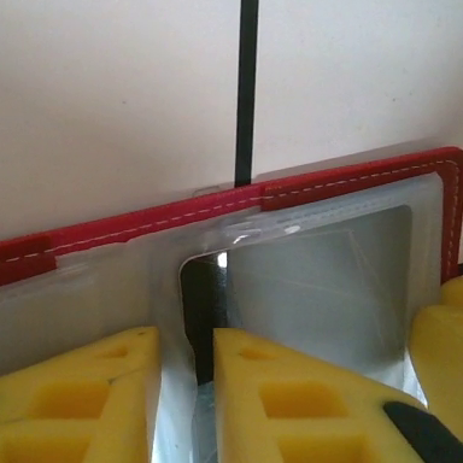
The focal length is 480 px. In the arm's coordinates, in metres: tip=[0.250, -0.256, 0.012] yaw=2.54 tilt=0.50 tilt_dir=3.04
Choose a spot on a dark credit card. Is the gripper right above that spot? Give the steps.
Dark credit card: pixel (203, 300)
Going straight down, the gripper lands at: (181, 347)
Error right in the picture ≈ 0.005 m
Error up in the picture ≈ 0.009 m
Picture right, in the arm's axes = (cos(yaw), sin(yaw)) = (cos(2.54), sin(2.54)) = (-0.824, 0.566)
Picture up, in the arm's axes = (-sin(yaw), cos(yaw)) = (-0.566, -0.824)
Move = error right × picture right + error up × picture up = 0.005 × (-0.824, 0.566) + 0.009 × (-0.566, -0.824) = (-0.009, -0.005) m
New position = tip + move = (0.250, -0.256) + (-0.009, -0.005) = (0.241, -0.261) m
Distance to move = √((-0.009)² + (-0.005)²) = 0.010 m
Lined up (within 0.02 m)? 0.010 < 0.02, so yes
